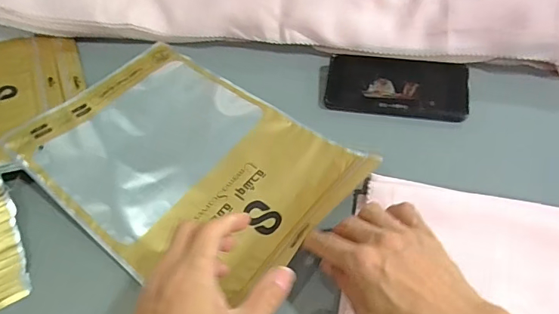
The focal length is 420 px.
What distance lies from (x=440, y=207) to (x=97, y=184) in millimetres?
359

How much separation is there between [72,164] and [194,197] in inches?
5.77

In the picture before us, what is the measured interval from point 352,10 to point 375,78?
100mm

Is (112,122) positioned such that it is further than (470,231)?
Yes

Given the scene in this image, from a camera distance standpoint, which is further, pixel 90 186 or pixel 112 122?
pixel 112 122

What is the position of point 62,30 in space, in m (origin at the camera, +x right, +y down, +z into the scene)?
(-0.304, -0.177, 0.591)

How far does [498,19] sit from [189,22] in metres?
0.384

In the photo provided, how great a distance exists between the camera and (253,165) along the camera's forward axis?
0.473 metres

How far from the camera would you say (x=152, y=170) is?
48.2 centimetres

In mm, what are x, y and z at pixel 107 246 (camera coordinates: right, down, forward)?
(-170, 89, 417)

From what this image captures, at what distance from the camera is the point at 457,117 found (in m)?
0.489

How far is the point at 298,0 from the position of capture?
1.814 ft

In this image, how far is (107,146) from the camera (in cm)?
49.3

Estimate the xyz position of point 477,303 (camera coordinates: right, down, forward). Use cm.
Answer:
(13.5, 10.0, 29.1)

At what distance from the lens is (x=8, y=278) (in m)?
0.409

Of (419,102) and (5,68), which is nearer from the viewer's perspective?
(419,102)

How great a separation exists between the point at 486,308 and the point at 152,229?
1.016 feet

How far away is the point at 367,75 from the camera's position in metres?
0.522

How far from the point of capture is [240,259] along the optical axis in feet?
1.302

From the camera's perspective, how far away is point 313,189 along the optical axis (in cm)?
45.4

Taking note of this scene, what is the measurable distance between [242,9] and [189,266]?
374 mm

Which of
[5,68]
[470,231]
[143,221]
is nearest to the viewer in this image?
[470,231]

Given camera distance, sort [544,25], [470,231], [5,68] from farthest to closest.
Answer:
[5,68], [544,25], [470,231]
